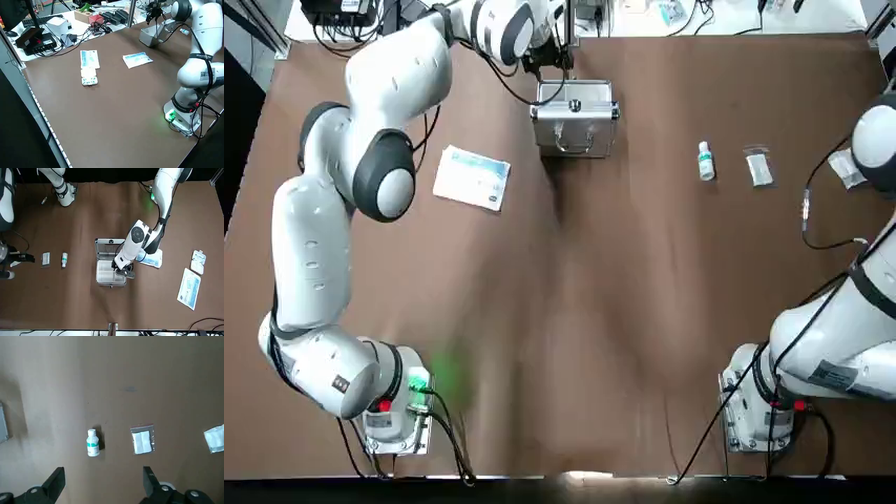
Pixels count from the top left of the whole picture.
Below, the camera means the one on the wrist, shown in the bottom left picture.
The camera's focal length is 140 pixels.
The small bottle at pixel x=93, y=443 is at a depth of 50.6 centimetres.
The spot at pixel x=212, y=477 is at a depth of 58.9 centimetres.
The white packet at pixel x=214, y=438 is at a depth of 53.7 centimetres.
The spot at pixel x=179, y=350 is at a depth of 47.1 centimetres.
